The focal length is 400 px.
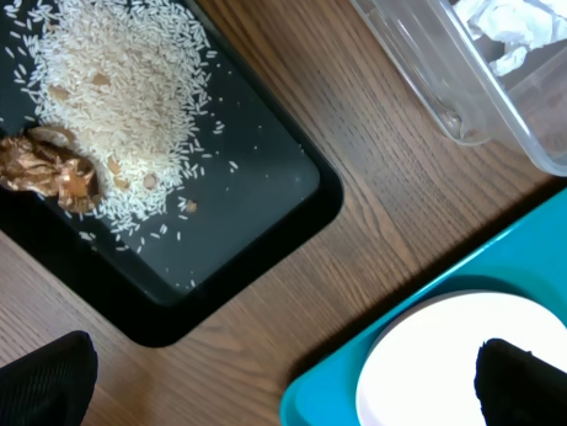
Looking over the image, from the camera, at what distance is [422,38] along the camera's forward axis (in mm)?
243

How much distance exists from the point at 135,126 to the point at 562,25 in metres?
0.276

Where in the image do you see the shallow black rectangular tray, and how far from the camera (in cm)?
(261, 201), 29.4 cm

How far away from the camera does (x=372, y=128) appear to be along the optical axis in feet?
0.923

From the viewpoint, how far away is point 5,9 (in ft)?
0.806

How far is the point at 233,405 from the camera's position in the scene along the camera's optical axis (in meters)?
0.360

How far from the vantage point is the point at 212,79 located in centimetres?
26.4

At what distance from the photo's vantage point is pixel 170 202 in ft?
0.955

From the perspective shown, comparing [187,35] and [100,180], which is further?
[100,180]

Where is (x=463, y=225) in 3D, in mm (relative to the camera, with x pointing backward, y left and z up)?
(-309, -140, -10)

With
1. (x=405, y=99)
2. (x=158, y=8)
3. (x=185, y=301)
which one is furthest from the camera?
(x=185, y=301)

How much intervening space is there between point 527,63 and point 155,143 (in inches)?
10.09

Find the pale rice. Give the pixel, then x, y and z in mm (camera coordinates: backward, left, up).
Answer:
(121,90), at (-261, 106, 80)

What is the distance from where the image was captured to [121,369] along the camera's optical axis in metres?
0.343

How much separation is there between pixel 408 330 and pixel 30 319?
31.0 centimetres

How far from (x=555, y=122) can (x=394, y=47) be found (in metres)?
0.132

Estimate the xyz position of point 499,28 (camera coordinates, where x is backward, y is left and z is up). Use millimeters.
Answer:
(-224, -124, 105)

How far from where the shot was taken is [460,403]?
36.3 cm

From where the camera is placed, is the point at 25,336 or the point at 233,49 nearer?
the point at 233,49
